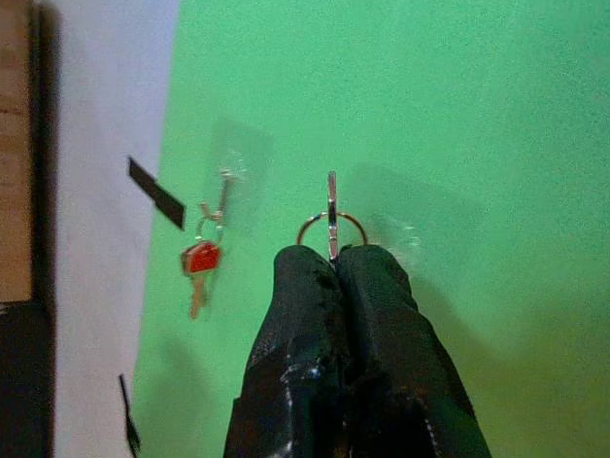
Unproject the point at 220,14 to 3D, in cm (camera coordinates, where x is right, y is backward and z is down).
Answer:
(-4.6, -20.9, -11.6)

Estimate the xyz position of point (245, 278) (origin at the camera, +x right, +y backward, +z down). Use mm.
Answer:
(-31, -202, 25)

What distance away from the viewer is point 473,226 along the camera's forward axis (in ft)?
0.379

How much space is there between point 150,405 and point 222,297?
0.162 m

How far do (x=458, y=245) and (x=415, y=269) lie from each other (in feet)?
0.056

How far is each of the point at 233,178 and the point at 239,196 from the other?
0.011 metres

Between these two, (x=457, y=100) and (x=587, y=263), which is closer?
(x=587, y=263)

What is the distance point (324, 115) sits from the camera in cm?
15.5

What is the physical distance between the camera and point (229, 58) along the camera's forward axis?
20.3cm

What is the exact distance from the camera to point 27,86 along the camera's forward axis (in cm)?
47.5

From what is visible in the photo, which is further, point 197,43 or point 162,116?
point 162,116

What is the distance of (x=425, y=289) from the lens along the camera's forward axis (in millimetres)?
127

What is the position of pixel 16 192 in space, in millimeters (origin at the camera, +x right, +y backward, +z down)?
(-374, -505, -48)

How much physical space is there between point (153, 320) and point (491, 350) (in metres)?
0.252

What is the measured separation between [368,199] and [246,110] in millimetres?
88

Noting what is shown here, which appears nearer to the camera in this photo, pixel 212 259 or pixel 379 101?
pixel 379 101

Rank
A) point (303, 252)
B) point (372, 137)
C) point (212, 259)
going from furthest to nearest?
point (212, 259) → point (372, 137) → point (303, 252)

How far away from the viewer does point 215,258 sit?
8.41 inches

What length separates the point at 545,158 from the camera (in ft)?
0.334

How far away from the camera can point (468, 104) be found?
0.115 m

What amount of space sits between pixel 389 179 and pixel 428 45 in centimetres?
4.4

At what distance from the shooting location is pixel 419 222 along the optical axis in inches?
5.03

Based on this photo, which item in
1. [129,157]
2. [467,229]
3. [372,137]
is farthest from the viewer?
[129,157]
